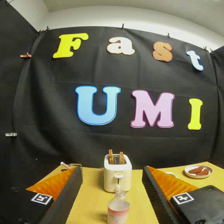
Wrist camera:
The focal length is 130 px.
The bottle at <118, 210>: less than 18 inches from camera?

yes

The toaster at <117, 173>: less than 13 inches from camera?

no

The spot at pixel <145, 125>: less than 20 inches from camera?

no

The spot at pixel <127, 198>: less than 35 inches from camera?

yes

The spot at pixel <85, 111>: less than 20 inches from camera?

no

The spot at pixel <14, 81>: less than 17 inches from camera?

no

